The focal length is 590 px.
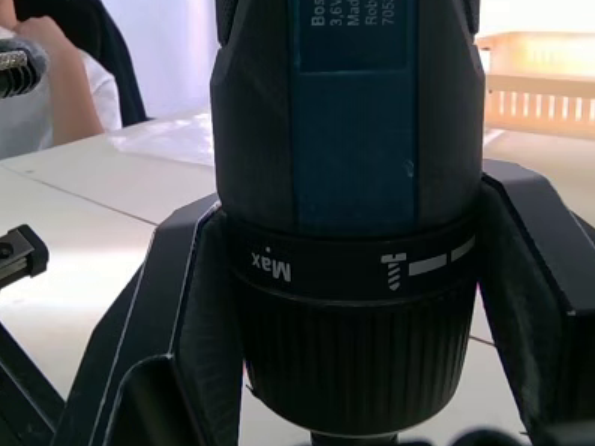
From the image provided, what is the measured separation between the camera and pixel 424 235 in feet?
0.243

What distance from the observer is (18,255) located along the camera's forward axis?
5.53 inches

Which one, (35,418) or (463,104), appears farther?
(35,418)

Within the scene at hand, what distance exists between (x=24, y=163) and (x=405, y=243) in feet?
2.015

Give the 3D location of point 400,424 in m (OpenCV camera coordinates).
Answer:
(0.015, 0.030, 0.090)

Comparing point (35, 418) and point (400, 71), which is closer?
point (400, 71)

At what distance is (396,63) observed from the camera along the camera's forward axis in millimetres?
66

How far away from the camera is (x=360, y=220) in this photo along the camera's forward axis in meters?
0.072

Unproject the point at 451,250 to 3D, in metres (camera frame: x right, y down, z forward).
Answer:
(0.020, 0.004, 0.077)

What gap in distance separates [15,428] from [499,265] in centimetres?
10.2

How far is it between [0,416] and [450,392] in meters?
0.090

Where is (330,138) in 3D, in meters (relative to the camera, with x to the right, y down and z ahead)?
(0.004, -0.010, 0.069)

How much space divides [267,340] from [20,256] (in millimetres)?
84

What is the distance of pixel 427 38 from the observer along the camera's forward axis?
65 mm

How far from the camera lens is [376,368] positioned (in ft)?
0.270

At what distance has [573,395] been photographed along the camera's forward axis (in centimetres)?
6.5

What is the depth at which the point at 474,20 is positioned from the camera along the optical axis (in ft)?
0.228

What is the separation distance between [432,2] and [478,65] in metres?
0.011

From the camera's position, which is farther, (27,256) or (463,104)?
(27,256)

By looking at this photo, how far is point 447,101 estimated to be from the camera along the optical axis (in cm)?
6.9
